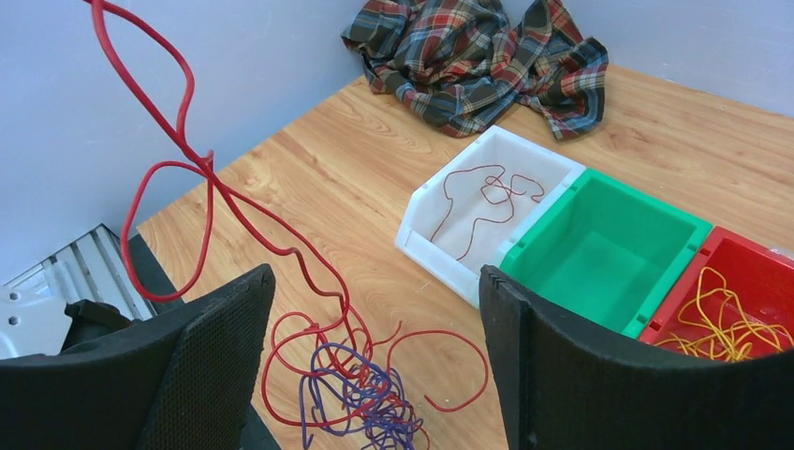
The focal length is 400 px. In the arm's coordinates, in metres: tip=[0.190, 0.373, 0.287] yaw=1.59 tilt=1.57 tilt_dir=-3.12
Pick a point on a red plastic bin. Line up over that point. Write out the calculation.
Red plastic bin: at (757, 271)
Going straight down, the gripper lands at: (435, 442)
Gap right in the picture ≈ 0.286 m
Gap up in the picture ≈ 0.109 m
Picture right, in the arm's axes = (cos(yaw), sin(yaw)) = (cos(1.59), sin(1.59)) = (-0.019, 1.000)
Picture up, in the arm's axes = (-sin(yaw), cos(yaw)) = (-1.000, -0.019)
Move = gap right × picture right + gap up × picture up = 0.286 × (-0.019, 1.000) + 0.109 × (-1.000, -0.019) = (-0.114, 0.284) m
Goal = tip + move = (0.190, 0.373) + (-0.114, 0.284) = (0.076, 0.657) m
Distance to move = √((-0.114)² + 0.284²) = 0.306 m
Lined up before the move (within 0.02 m)? 0.306 ≥ 0.02, so no
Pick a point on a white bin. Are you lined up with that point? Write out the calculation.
White bin: at (530, 161)
Going straight down, the gripper lands at: (435, 442)
Gap right in the picture ≈ 0.130 m
Gap up in the picture ≈ 0.270 m
Picture right, in the arm's axes = (cos(yaw), sin(yaw)) = (cos(1.59), sin(1.59)) = (-0.019, 1.000)
Picture up, in the arm's axes = (-sin(yaw), cos(yaw)) = (-1.000, -0.019)
Move = gap right × picture right + gap up × picture up = 0.130 × (-0.019, 1.000) + 0.270 × (-1.000, -0.019) = (-0.272, 0.125) m
Goal = tip + move = (0.190, 0.373) + (-0.272, 0.125) = (-0.082, 0.498) m
Distance to move = √((-0.272)² + 0.125²) = 0.299 m
Lined up (within 0.02 m)? 0.299 ≥ 0.02, so no
